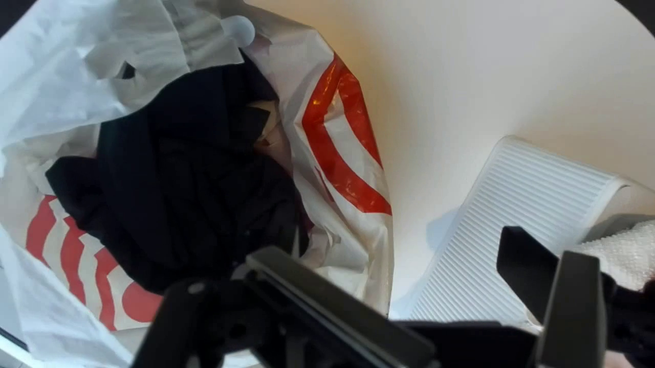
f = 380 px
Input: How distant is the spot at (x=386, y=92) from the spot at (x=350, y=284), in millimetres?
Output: About 242 mm
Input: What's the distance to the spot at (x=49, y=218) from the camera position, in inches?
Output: About 13.2 in
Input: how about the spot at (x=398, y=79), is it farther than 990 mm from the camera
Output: No
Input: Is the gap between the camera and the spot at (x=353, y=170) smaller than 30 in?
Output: Yes
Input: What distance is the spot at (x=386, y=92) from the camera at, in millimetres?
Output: About 442 mm
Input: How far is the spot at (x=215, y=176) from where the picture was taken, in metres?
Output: About 0.371 m
